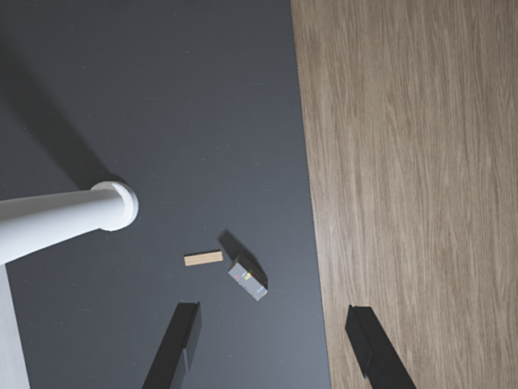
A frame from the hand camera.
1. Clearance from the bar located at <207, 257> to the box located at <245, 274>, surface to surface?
17 mm
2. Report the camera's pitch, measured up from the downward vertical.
5°
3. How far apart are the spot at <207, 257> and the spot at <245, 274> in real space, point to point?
91 mm
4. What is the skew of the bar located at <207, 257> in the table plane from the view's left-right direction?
10°
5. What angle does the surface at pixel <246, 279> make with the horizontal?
1°
